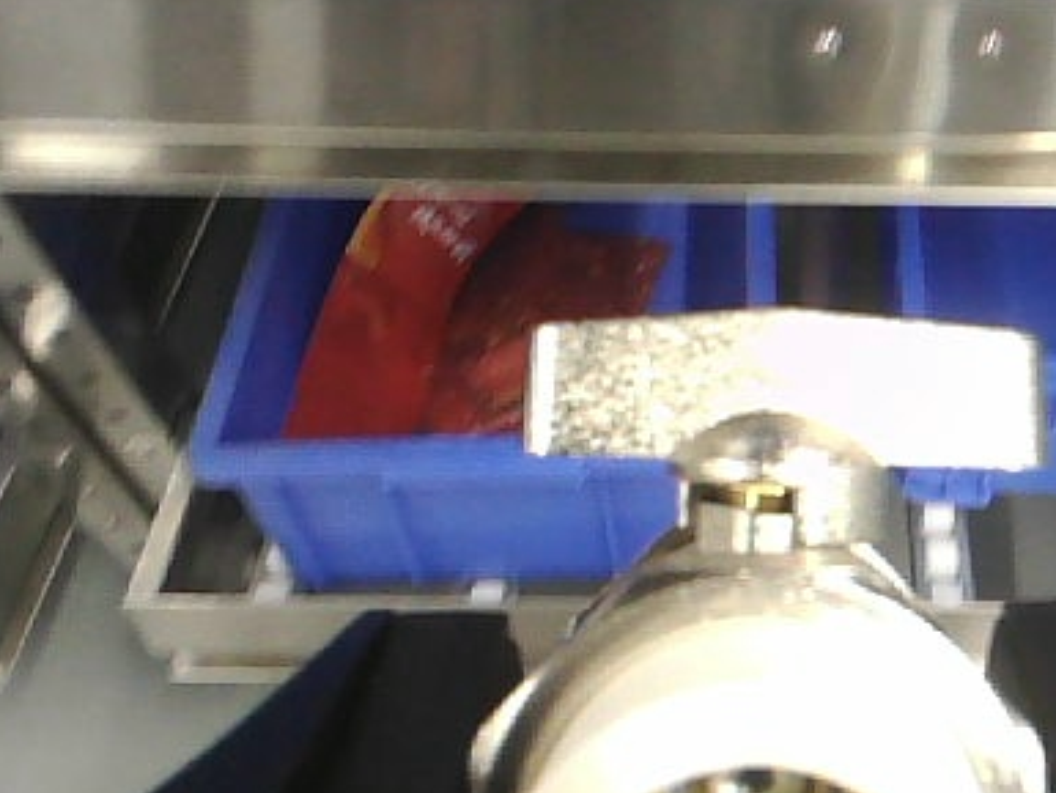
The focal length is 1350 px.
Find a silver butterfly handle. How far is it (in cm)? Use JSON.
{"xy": [788, 393], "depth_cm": 15.3}
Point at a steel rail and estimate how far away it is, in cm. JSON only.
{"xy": [763, 69], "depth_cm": 50.0}
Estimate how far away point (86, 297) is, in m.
0.833
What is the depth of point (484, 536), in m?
0.927
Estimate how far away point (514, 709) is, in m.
0.104
